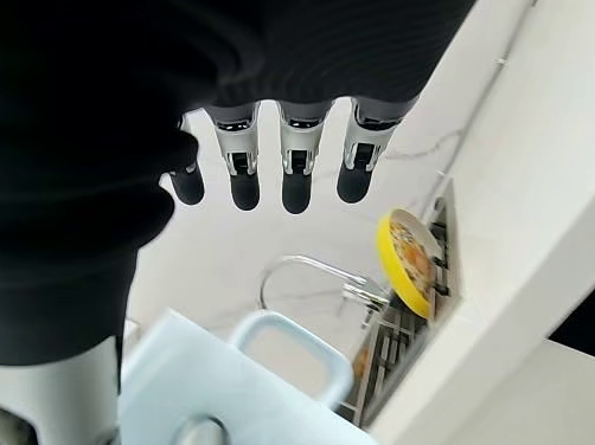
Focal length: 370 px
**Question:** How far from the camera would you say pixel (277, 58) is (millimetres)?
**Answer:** 73

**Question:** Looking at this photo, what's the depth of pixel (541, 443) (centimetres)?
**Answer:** 40.0

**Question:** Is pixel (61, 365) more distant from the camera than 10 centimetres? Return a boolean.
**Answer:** False

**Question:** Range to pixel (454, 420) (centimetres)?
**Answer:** 41.6

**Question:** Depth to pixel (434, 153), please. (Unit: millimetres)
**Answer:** 792

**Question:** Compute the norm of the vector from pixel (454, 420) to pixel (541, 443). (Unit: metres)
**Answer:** 0.085

